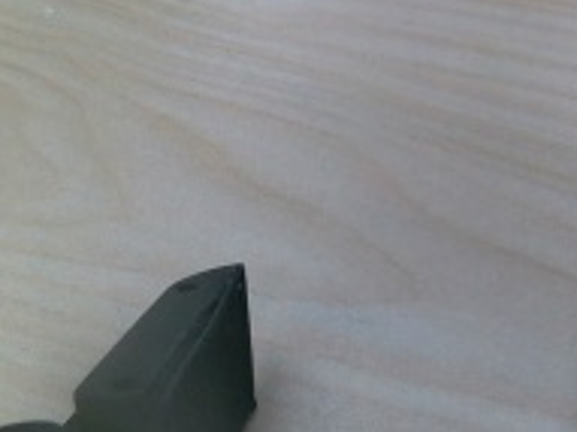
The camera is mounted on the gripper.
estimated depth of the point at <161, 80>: 153 millimeters
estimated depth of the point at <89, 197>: 136 millimeters
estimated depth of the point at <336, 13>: 159 millimeters
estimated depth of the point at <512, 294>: 112 millimeters
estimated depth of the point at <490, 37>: 149 millimeters
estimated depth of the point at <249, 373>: 106 millimeters
